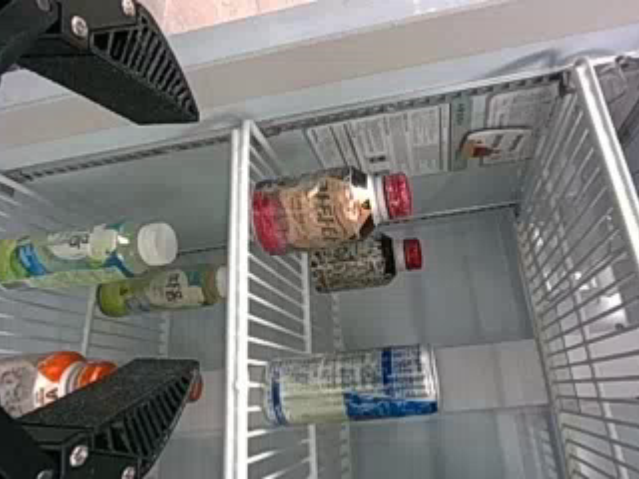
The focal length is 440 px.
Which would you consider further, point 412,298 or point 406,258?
point 412,298

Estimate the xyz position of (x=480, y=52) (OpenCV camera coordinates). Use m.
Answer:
(0.129, -0.150, 0.335)

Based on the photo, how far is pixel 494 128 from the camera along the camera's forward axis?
0.43 metres

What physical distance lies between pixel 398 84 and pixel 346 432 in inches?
17.93

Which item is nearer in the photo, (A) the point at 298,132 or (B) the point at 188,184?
(A) the point at 298,132

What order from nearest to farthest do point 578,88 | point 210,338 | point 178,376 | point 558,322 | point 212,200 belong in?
point 178,376
point 578,88
point 558,322
point 212,200
point 210,338

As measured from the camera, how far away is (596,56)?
33.6 centimetres

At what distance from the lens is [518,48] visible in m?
0.33

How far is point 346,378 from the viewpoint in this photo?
1.060ft

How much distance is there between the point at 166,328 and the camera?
2.331 ft

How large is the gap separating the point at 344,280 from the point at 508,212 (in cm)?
29.0

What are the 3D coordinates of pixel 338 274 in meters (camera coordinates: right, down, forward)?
(0.023, 0.040, 0.496)

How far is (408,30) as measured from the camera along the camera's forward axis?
0.32m

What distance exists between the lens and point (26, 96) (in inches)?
15.11

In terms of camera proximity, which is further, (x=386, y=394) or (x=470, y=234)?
(x=470, y=234)

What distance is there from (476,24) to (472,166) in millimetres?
212

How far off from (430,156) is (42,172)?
41.7 centimetres

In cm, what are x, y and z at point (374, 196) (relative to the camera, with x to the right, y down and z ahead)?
(4.4, -3.4, 34.2)

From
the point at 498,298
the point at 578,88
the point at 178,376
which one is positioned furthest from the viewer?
the point at 498,298

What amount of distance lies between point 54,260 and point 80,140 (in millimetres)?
115

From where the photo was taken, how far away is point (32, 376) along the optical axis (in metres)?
0.39

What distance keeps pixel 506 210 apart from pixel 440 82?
1.035 ft

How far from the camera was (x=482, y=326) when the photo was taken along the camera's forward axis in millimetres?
597
